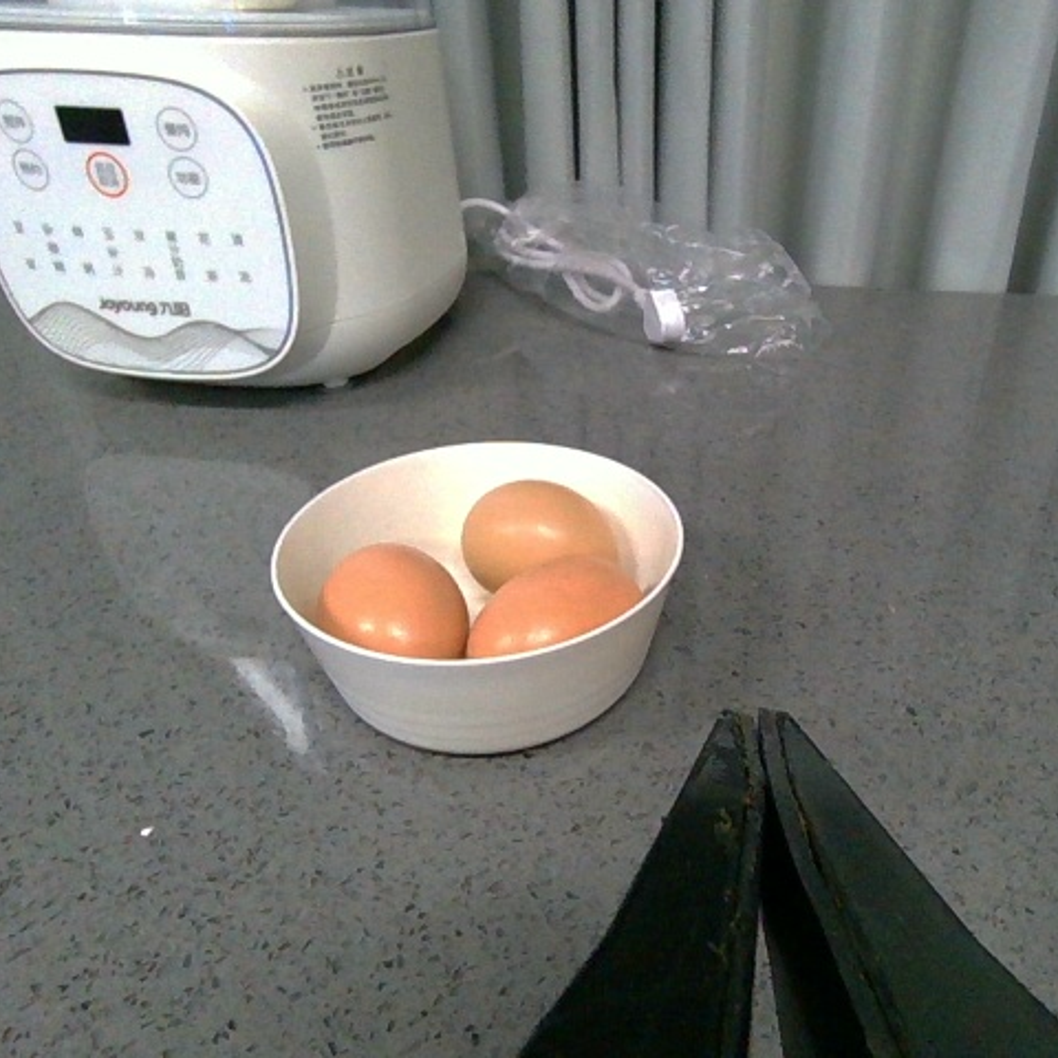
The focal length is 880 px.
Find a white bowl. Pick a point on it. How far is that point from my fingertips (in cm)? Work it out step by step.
Where the fingertips would meet: at (731, 736), depth ≈ 10.0 cm
White bowl: at (521, 699), depth ≈ 22.7 cm
Forward = object depth - fingertip depth = 22.7 - 10.0 = 12.7 cm
Right of the fingertips ≈ -4.4 cm
Down from the fingertips ≈ 1.9 cm
Straight-line distance = sqrt(forward^2 + right^2 + down^2) = sqrt(12.7^2 + (-4.4)^2 + 1.9^2) = 13.6 cm
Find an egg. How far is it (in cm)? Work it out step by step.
Location: (389, 600)
Opposite edges: (327, 581), (468, 617)
Span in the image = sqrt((468 - 327)^2 + (617 - 581)^2) = 146 px
Actual span ≈ 4.2 cm
Distance from the camera = focal length * actual span / span in the image = 880 * 4.2 / 146 = 25.3 cm
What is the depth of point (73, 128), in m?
0.367
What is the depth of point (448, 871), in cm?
21.7
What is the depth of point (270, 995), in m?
0.190
